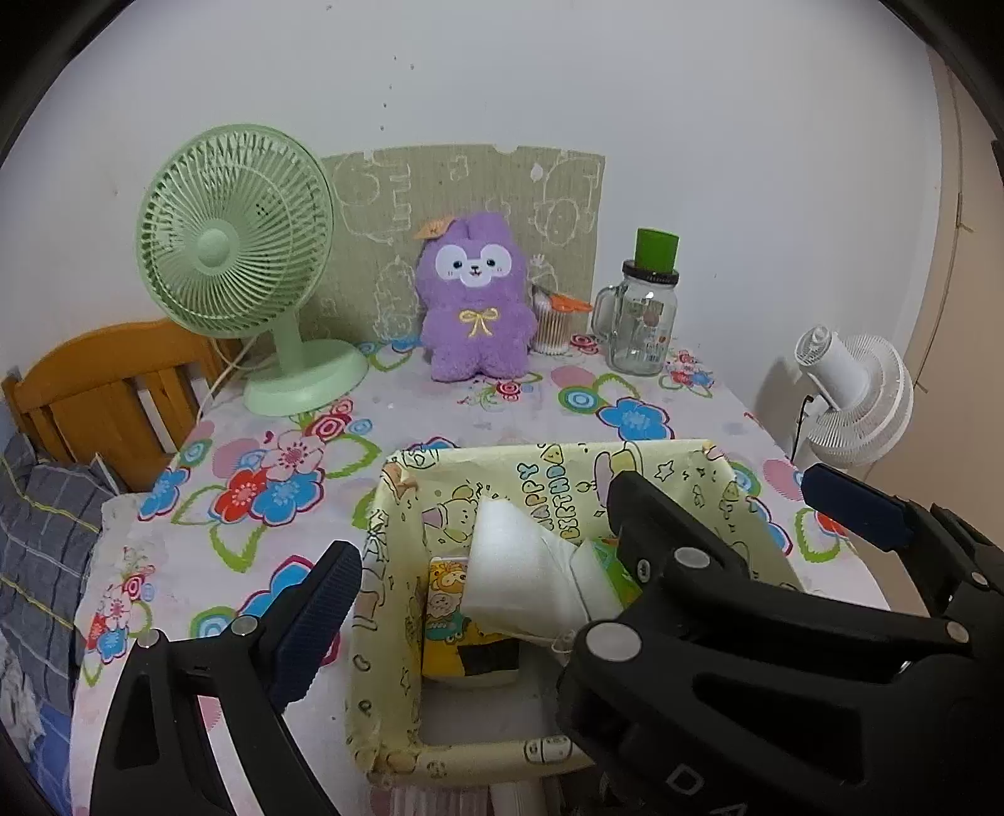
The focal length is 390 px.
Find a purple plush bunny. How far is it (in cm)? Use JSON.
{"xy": [472, 300], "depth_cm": 41.5}
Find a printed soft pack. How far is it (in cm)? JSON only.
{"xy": [446, 619], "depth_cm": 19.2}
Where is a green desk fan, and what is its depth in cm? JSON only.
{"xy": [241, 263], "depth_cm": 25.0}
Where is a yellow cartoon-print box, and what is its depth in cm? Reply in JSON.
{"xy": [567, 469], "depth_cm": 21.3}
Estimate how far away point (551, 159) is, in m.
0.42
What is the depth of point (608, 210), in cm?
47.2
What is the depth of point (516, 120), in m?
0.38
